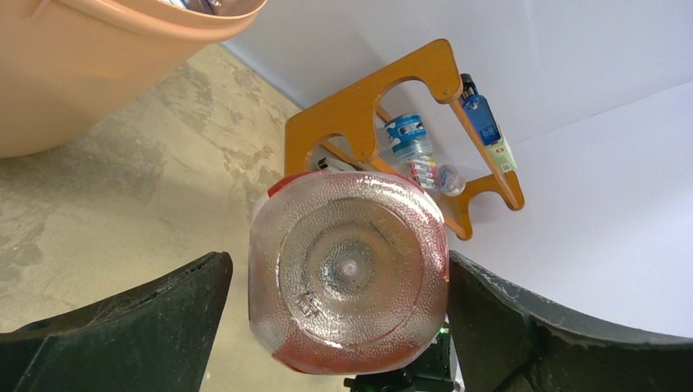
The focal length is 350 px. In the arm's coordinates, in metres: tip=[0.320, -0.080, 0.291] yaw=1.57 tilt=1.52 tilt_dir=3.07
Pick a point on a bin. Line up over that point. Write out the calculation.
Bin: at (90, 49)
Going straight down, the gripper lands at: (49, 348)
Offset right in the picture ≈ -0.102 m (measured in the arm's xy plane; from this camera angle, the point appears right of the landing spot)
Offset up in the picture ≈ 0.088 m
Picture right, in the arm's axes = (cos(yaw), sin(yaw)) = (cos(1.57), sin(1.57)) = (0.001, 1.000)
Picture up, in the arm's axes = (-sin(yaw), cos(yaw)) = (-1.000, 0.001)
Move = offset right × picture right + offset up × picture up = -0.102 × (0.001, 1.000) + 0.088 × (-1.000, 0.001) = (-0.088, -0.102) m
New position = tip + move = (0.320, -0.080) + (-0.088, -0.102) = (0.232, -0.182) m
Distance to move = √((-0.088)² + (-0.102)²) = 0.135 m
Already lined up (within 0.02 m)? 0.135 ≥ 0.02, so no
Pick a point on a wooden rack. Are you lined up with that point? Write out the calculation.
Wooden rack: at (340, 116)
Going straight down, the gripper lands at: (49, 348)
Offset right in the picture ≈ 0.191 m
Offset up in the picture ≈ 0.375 m
Picture right, in the arm's axes = (cos(yaw), sin(yaw)) = (cos(1.57), sin(1.57)) = (0.001, 1.000)
Picture up, in the arm's axes = (-sin(yaw), cos(yaw)) = (-1.000, 0.001)
Move = offset right × picture right + offset up × picture up = 0.191 × (0.001, 1.000) + 0.375 × (-1.000, 0.001) = (-0.375, 0.191) m
New position = tip + move = (0.320, -0.080) + (-0.375, 0.191) = (-0.055, 0.111) m
Distance to move = √((-0.375)² + 0.191²) = 0.421 m
Lined up (within 0.02 m)? 0.421 ≥ 0.02, so no
